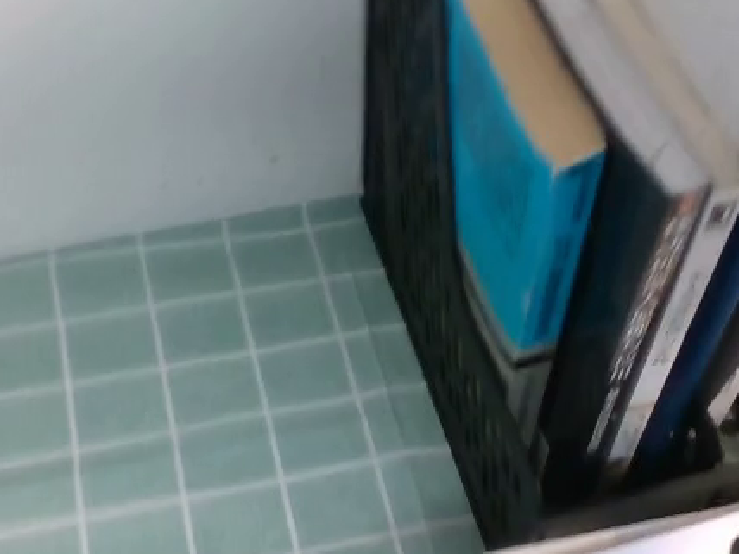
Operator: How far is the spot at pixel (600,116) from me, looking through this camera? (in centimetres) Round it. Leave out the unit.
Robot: 35
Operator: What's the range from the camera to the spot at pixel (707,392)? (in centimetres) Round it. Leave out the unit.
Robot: 45
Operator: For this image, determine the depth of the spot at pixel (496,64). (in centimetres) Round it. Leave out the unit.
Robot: 38
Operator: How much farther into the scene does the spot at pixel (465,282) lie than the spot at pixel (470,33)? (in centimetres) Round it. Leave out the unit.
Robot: 9
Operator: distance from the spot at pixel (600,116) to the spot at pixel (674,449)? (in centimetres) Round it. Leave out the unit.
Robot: 20
